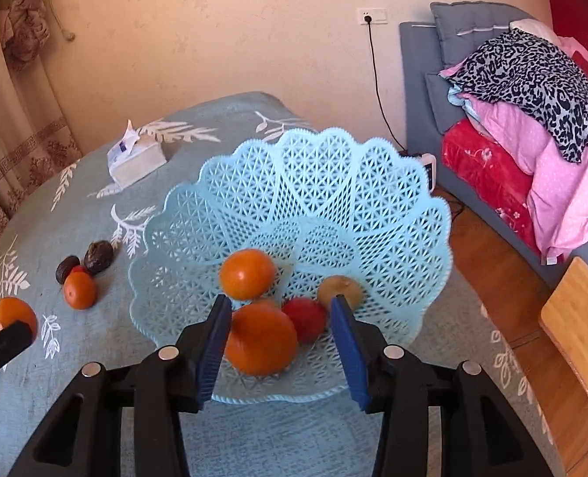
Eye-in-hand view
Query: Camera distance of point (x=117, y=361)? No need to be exact.
Result: 0.17 meters
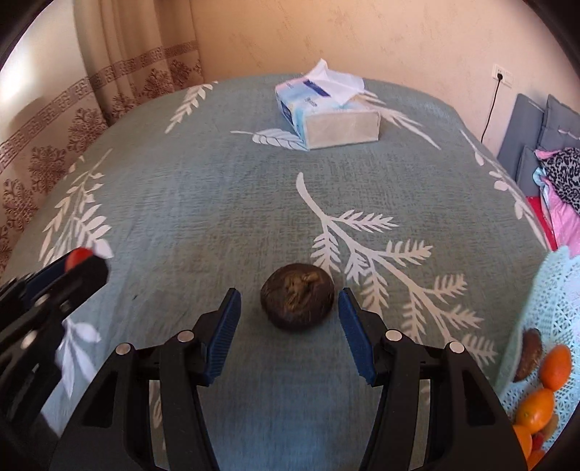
Query: Camera distance of point (x=114, y=317)? No need to be exact.
Result: 0.13 meters
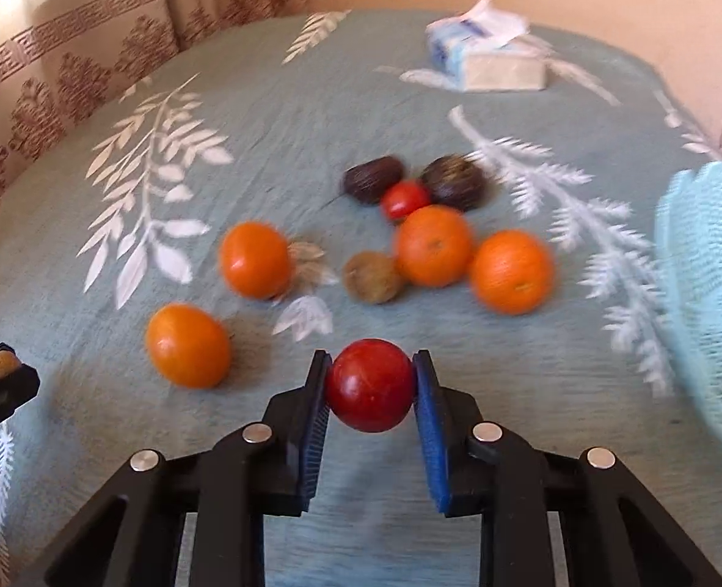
Query: Camera distance of point (x=91, y=76)? No need to be exact.
Result: 0.44 meters
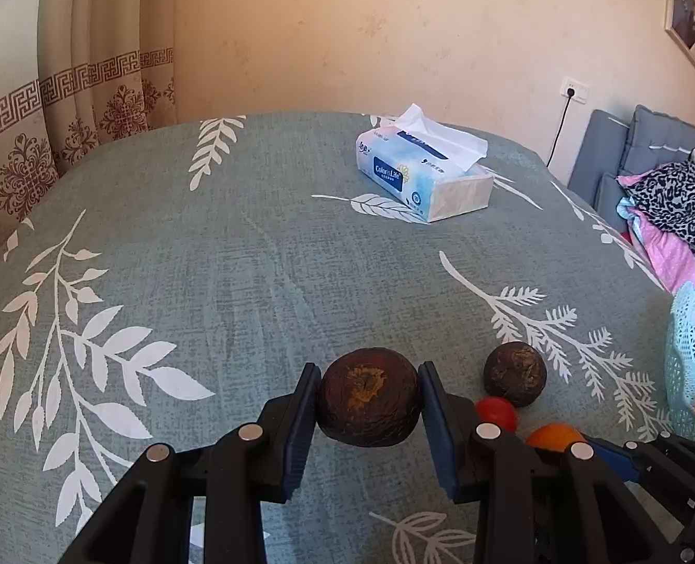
Query: Camera distance of point (x=275, y=392)? No need to be exact.
Result: 0.16 meters
